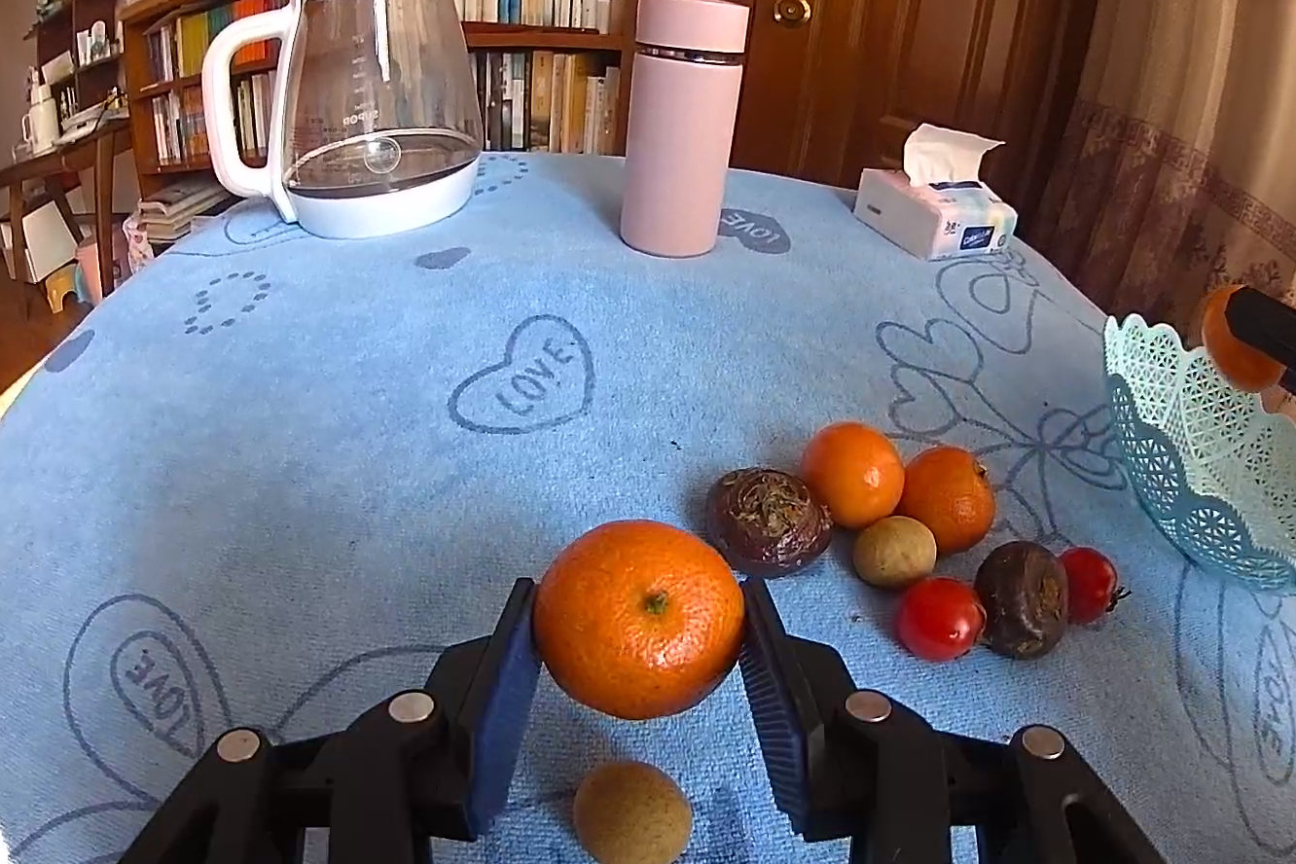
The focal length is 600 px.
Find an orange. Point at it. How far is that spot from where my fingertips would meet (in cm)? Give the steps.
Where the fingertips would meet: at (638, 595), depth ≈ 13.1 cm
Orange: at (636, 616), depth ≈ 9.7 cm
Forward = object depth − fingertip depth = 9.7 − 13.1 = -3.4 cm
Right of the fingertips ≈ 0.0 cm
Down from the fingertips ≈ -0.5 cm
Total distance = √(forward² + right² + down²) = √((-3.4)² + 0.0² + (-0.5)²) = 3.4 cm
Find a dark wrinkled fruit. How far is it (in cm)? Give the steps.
Location: (767, 524)
Edge pixels: (706, 522), (831, 522)
Size in the image = 831 − 706 = 125 px
Actual size ≈ 4.1 cm
Depth = focal length × actual size / size in the image = 600 × 4.1 / 125 = 19.7 cm
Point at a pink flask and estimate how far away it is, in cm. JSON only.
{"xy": [685, 90], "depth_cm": 29.4}
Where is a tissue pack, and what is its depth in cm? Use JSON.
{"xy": [934, 208], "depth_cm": 39.4}
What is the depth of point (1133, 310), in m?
0.698
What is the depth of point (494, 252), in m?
0.336
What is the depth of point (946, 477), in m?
0.189
